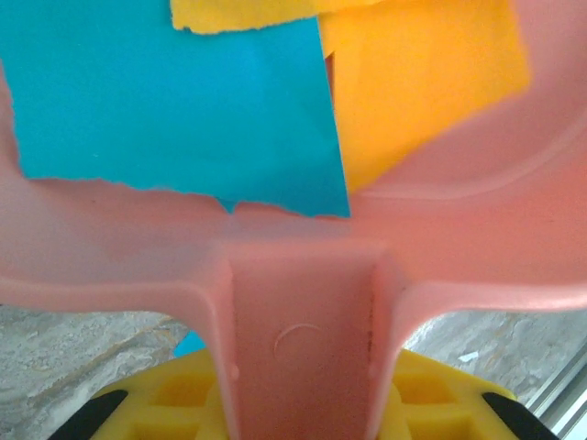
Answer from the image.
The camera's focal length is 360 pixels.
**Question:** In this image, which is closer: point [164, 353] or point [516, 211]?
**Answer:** point [516, 211]

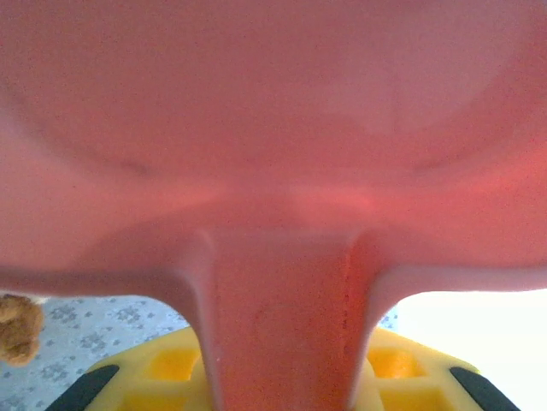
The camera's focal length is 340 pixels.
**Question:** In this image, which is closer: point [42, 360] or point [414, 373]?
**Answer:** point [414, 373]

